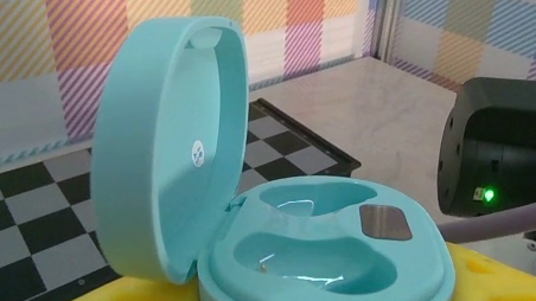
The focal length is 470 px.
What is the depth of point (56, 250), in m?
0.346
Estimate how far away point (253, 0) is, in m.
0.699
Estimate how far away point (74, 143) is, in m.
0.577
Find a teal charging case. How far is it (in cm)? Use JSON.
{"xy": [324, 275], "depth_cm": 7.1}
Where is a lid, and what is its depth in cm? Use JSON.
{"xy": [171, 207], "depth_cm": 7.5}
